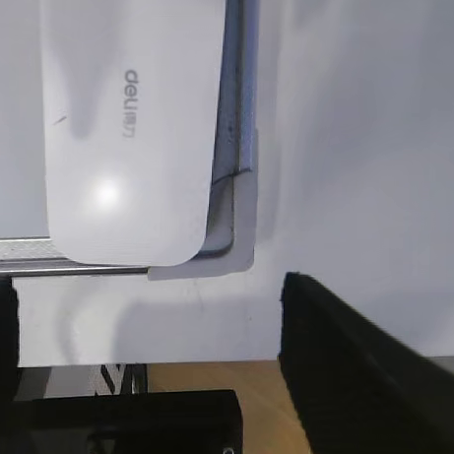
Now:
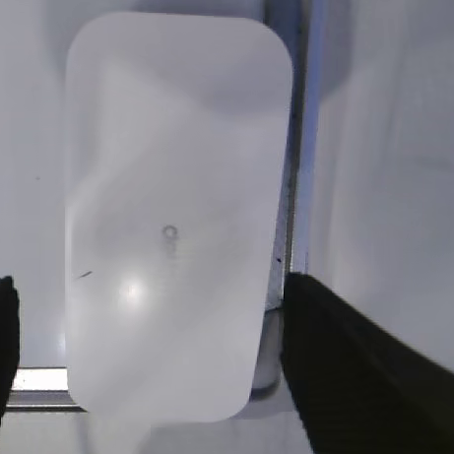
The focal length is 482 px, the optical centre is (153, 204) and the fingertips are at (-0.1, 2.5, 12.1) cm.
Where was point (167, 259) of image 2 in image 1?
[129, 103]
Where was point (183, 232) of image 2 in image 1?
[142, 78]
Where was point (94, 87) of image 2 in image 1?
out of view
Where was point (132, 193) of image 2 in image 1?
[97, 41]
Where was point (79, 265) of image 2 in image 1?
[55, 110]
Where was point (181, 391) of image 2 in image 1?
[146, 233]
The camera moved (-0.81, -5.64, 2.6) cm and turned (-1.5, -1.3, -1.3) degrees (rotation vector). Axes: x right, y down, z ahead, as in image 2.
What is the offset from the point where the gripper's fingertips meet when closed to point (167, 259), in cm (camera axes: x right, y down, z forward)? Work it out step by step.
Same point in image 1: (129, 103)
Lens distortion: small
Corrected for the turn = (129, 103) rotated by (1.5, 1.3, 1.3) degrees = (142, 89)
Disparity in y = 89 − 259 = -170 px
Pixels from centre = 89 − 204 = -115 px
Depth = (focal length × move down − pixels from centre × move ahead) ÷ disparity = (482 × (-5.64) − (-115) × 2.6) ÷ (-170) = (-2718.48 − (-299)) ÷ (-170) = -2419.48 ÷ (-170) = 14.2 cm
Right of the camera = (x − centre x) × depth ÷ focal length = (167 − 153) × 14.2 ÷ 482 = 0.4 cm
Down from the camera = (y − centre y) × depth ÷ focal length = (259 − 204) × 14.2 ÷ 482 = 1.6 cm
From the fingertips = (right, down, depth) − fingertips = (0.4, 1.6, 14.2) − (-0.1, 2.5, 12.1) = (0.5, -0.9, 2.1) cm
Is that point where the fingertips would close? no
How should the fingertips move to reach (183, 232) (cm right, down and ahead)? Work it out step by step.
Same point in image 1: (142, 78)
Lens distortion: small
Corrected for the turn = (142, 78) rotated by (1.5, 1.3, 1.3) degrees = (156, 64)
Disparity in y = 64 − 232 = -168 px
Pixels from centre = 64 − 204 = -140 px
Depth = (focal length × move down − pixels from centre × move ahead) ÷ disparity = (482 × (-5.64) − (-140) × 2.6) ÷ (-168) = (-2718.48 − (-364)) ÷ (-168) = -2354.48 ÷ (-168) = 14.0 cm
Right of the camera = (x − centre x) × depth ÷ focal length = (183 − 153) × 14.0 ÷ 482 = 0.9 cm
Down from the camera = (y − centre y) × depth ÷ focal length = (232 − 204) × 14.0 ÷ 482 = 0.8 cm
From the fingertips = (right, down, depth) − fingertips = (0.9, 0.8, 14.0) − (-0.1, 2.5, 12.1) = (1.0, -1.7, 1.9) cm
Is that point where the fingertips would close? no
